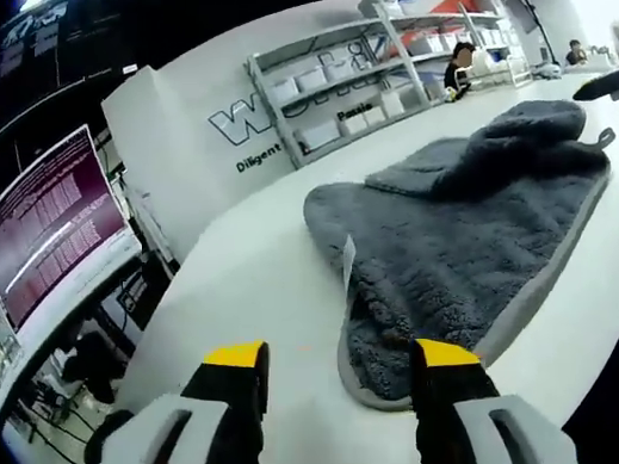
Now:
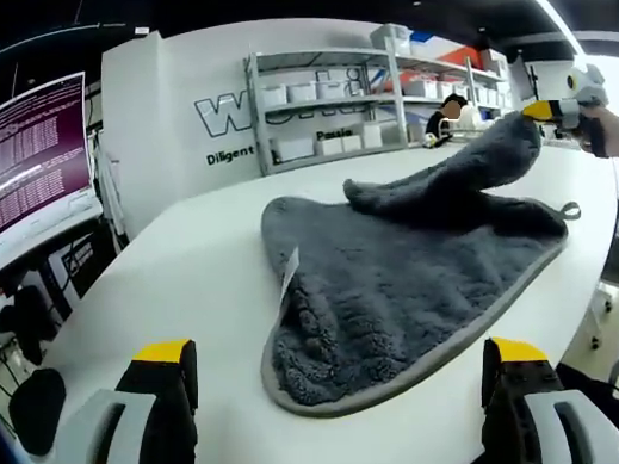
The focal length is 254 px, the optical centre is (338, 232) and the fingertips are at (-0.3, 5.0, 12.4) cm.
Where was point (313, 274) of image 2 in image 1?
[370, 259]
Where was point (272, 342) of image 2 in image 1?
[346, 339]
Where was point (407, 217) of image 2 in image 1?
[454, 187]
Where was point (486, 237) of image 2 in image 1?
[531, 184]
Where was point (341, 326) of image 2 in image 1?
[412, 308]
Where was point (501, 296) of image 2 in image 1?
[562, 241]
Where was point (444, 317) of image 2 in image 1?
[510, 273]
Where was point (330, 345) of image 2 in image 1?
[409, 332]
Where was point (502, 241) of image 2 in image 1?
[548, 184]
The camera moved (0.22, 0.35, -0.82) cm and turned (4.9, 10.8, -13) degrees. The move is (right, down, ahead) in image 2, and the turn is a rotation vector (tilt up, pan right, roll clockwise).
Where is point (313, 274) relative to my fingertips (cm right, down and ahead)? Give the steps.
Match in image 1: (370, 259)
Lens distortion: small
Corrected for the turn = (370, 259) rotated by (-4.9, -10.8, 13) degrees = (313, 282)
Disparity in y = 282 - 274 = 8 px, too small to triangulate
Estimated depth ~ 20.2 cm
Right of the camera = (x - centre x) * depth / focal length = (313 - 338) * 20.2 / 254 = -2.0 cm
Down from the camera = (y - centre y) * depth / focal length = (274 - 232) * 20.2 / 254 = 3.3 cm
Offset = (right, down, depth) - fingertips = (-2.0, 3.3, 20.2) - (-0.3, 5.0, 12.4) = (-1.7, -1.7, 7.8) cm
Between the fingers? no
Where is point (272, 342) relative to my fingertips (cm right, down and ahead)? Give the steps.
Match in image 1: (346, 339)
Lens distortion: too large to triangulate
Estimated depth ~ 14.6 cm
Right of the camera ~ -4.2 cm
Down from the camera ~ 7.0 cm
Offset = (right, down, depth) - fingertips = (-4.2, 7.0, 14.6) - (-0.3, 5.0, 12.4) = (-3.9, 2.0, 2.2) cm
Between the fingers? no
